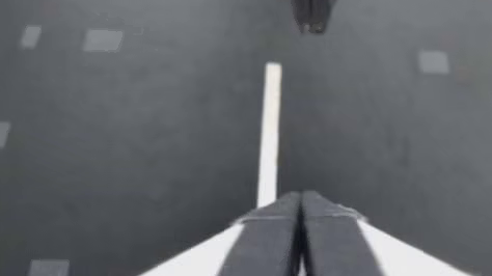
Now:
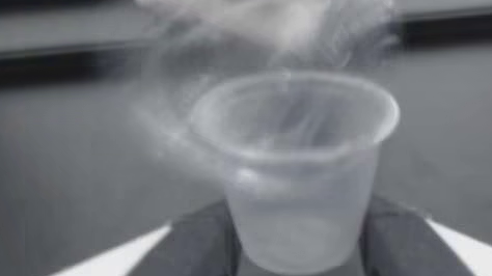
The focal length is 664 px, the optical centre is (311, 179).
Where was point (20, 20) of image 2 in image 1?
out of view
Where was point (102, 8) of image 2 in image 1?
out of view
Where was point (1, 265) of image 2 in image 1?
out of view
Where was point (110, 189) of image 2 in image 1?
out of view
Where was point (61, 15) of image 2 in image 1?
out of view
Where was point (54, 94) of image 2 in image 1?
out of view
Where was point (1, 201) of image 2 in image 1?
out of view
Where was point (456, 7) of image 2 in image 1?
out of view
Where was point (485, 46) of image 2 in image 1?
out of view
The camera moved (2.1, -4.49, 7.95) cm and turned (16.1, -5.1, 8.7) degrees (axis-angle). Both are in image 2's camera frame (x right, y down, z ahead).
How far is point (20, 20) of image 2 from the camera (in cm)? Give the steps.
Match in image 1: out of view, so can't triangulate
Depth ≈ 70.4 cm
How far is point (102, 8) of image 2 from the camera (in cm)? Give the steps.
Match in image 1: out of view, so can't triangulate
Depth ≈ 70.6 cm
